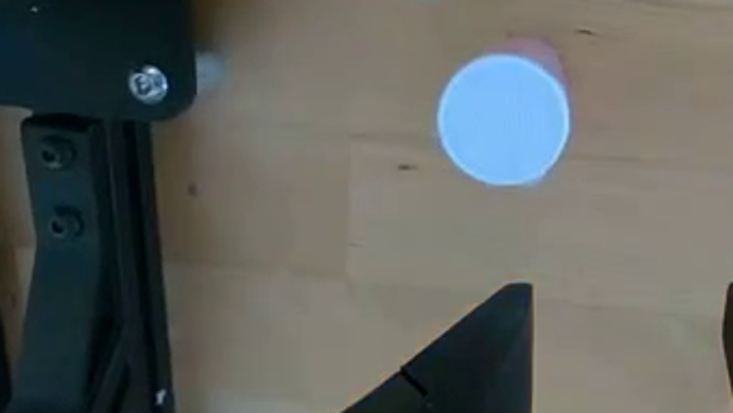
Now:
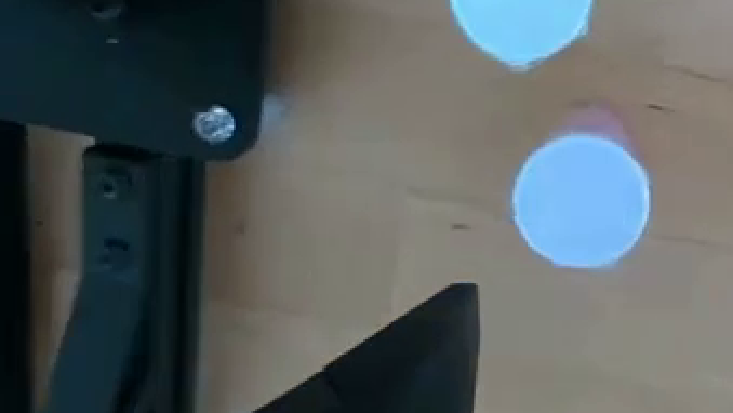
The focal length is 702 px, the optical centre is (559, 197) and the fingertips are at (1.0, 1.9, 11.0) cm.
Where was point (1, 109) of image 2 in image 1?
out of view
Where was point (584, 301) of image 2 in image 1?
[518, 219]
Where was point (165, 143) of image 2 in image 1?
[101, 108]
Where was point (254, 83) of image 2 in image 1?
[182, 40]
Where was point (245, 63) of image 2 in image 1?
[170, 21]
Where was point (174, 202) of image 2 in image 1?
[121, 166]
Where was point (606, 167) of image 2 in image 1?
[521, 83]
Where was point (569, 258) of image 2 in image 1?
[500, 177]
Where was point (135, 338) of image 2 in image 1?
[97, 304]
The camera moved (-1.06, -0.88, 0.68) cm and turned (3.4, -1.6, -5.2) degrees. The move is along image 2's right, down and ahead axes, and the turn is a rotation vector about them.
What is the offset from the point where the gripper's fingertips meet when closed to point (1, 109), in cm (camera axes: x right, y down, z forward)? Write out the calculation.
Same point in image 1: out of view, so can't triangulate
Estimated depth ≈ 17.5 cm
Right of the camera ≈ -14.1 cm
Down from the camera ≈ -2.2 cm
From the fingertips = (right, down, depth) − fingertips = (-14.1, -2.2, 17.5) − (1.0, 1.9, 11.0) = (-15.1, -4.1, 6.5) cm
Between the fingers? no
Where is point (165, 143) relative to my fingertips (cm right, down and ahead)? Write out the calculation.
Same point in image 1: (101, 108)
Lens distortion: small
Without the rotation = (101, 108) rotated by (-3.4, 1.6, 5.2) degrees = (139, 112)
Parallax in y = 112 − 143 = -31 px
Pixels from centre = 112 − 197 = -85 px
Depth = (focal length × move down − pixels from centre × move ahead) ÷ parallax = (702 × (-0.88) − (-85) × 0.68) ÷ (-31) = (-617.76 − (-57.8)) ÷ (-31) = -559.96 ÷ (-31) = 18.1 cm
Right of the camera = (x − centre x) × depth ÷ focal length = (165 − 559) × 18.1 ÷ 702 = -10.2 cm
Down from the camera = (y − centre y) × depth ÷ focal length = (143 − 197) × 18.1 ÷ 702 = -1.4 cm
From the fingertips = (right, down, depth) − fingertips = (-10.2, -1.4, 18.1) − (1.0, 1.9, 11.0) = (-11.2, -3.3, 7.1) cm
Between the fingers? no
